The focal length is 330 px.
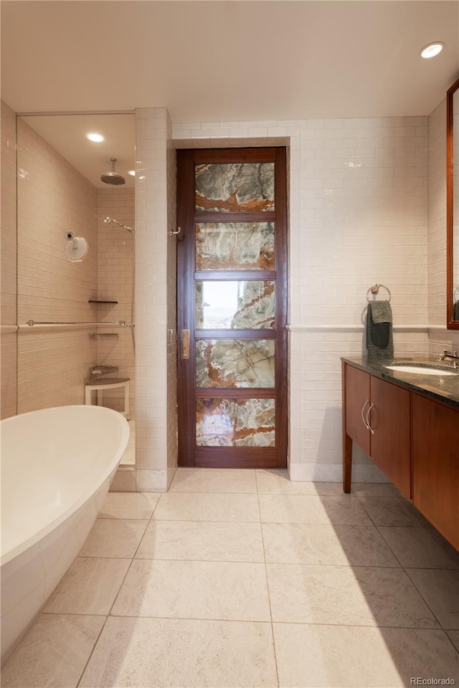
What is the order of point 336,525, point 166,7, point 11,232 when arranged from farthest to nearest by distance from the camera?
point 11,232
point 336,525
point 166,7

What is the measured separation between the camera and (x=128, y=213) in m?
2.44

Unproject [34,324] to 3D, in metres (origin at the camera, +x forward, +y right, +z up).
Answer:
(2.33, -1.40, 0.14)

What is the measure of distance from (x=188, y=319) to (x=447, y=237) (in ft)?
6.20

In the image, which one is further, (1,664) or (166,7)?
(166,7)

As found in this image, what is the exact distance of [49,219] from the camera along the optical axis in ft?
7.88

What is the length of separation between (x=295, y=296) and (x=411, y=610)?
1.84 meters

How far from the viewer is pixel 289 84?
2.03 metres

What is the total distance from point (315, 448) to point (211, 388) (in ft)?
3.06

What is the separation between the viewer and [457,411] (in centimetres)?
107

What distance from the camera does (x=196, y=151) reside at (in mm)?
2619

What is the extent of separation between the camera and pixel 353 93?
211 centimetres

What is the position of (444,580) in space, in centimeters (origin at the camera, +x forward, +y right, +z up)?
(148, 97, -107)

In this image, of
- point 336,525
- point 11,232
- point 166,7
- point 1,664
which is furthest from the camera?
point 11,232

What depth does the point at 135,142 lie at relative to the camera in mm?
2273

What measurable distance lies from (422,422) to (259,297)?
5.26ft

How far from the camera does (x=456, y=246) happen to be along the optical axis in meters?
2.03

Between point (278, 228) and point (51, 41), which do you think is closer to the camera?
point (51, 41)

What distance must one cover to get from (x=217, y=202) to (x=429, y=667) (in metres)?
2.81

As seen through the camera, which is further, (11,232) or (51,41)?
(11,232)

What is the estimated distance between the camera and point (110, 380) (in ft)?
8.20

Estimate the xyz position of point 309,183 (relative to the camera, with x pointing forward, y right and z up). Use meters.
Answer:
(2.41, 0.59, 1.19)

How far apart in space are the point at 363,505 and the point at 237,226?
87.4 inches
